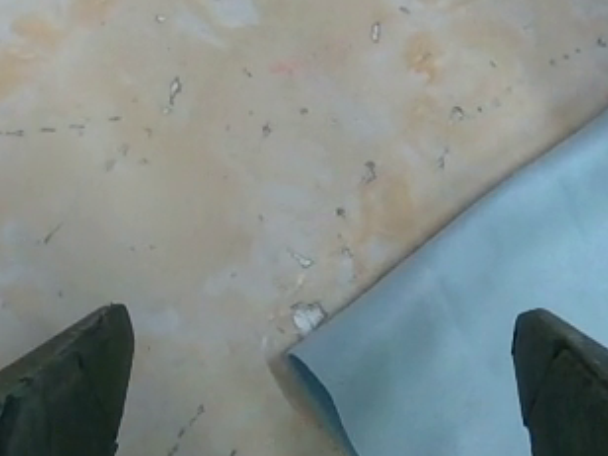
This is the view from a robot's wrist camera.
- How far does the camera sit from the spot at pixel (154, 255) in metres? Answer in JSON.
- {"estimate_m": 0.178}
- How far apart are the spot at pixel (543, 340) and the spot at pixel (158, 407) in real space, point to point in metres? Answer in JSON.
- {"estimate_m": 0.084}
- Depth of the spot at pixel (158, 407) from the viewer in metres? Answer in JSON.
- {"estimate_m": 0.167}
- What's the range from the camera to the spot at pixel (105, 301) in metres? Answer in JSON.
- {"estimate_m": 0.171}
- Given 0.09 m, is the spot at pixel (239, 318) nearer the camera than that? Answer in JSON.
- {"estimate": false}
